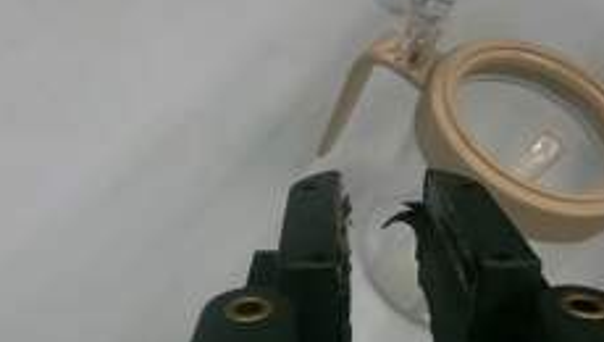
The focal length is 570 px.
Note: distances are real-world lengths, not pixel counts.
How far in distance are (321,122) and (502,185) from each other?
0.143 metres

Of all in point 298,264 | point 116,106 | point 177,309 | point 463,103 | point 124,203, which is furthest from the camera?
point 116,106

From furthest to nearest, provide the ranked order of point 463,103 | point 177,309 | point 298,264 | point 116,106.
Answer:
point 116,106, point 177,309, point 463,103, point 298,264

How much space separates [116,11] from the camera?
1.055 ft

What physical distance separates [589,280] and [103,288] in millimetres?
221

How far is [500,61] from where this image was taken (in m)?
0.208

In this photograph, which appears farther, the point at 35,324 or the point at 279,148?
the point at 279,148

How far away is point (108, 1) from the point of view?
0.325 meters

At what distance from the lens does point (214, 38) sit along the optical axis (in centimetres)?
32.3

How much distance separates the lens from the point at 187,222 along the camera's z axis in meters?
0.246

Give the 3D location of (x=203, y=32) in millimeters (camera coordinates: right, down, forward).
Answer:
(-53, -74, 324)

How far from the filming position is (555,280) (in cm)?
26.2

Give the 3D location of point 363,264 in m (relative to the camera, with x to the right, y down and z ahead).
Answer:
(0.027, 0.041, 0.249)

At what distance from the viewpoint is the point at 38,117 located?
26.7 cm

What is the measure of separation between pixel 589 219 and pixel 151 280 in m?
0.161

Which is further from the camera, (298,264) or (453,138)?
(453,138)

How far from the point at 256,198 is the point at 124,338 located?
8.4 centimetres

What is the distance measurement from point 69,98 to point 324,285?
0.231 metres

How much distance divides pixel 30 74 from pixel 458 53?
0.199 meters

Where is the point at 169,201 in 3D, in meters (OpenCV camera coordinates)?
(-0.057, 0.014, 0.251)

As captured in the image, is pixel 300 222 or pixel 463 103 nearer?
pixel 300 222

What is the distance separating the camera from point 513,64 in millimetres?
210

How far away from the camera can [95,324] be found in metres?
0.211
